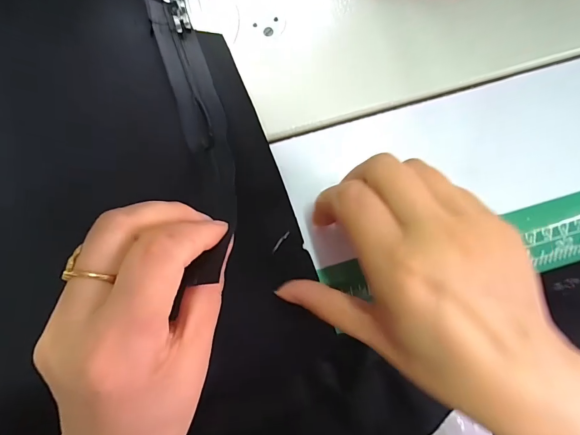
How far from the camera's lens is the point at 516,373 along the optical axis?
148 millimetres

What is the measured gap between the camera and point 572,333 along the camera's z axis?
50.8cm

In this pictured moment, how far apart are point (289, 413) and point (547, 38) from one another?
13.00 inches

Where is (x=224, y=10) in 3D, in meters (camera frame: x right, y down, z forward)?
(-0.042, -0.130, 0.221)

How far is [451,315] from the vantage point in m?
0.15

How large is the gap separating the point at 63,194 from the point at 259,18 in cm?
15.7

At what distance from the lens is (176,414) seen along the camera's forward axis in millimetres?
157

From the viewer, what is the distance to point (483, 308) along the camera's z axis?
14.9cm

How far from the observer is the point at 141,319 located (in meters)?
0.12

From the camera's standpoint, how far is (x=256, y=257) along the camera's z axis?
8.16 inches

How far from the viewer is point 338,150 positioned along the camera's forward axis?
0.21 metres

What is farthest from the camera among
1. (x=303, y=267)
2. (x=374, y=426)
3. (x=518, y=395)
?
(x=374, y=426)

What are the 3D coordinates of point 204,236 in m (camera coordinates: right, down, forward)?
(-0.036, 0.008, 0.154)

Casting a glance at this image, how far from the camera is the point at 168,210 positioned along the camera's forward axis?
15.6 cm

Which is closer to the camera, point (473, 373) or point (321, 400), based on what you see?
point (473, 373)

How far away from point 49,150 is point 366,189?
17.8cm

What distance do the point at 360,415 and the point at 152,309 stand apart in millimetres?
255

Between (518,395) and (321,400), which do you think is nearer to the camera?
(518,395)

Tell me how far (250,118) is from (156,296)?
0.12m

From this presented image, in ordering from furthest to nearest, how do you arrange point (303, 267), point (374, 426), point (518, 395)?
point (374, 426)
point (303, 267)
point (518, 395)

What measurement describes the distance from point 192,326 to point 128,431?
4.3 centimetres

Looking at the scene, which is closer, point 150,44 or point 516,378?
point 516,378

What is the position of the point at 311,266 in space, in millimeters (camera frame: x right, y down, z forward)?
(12, 27, 205)
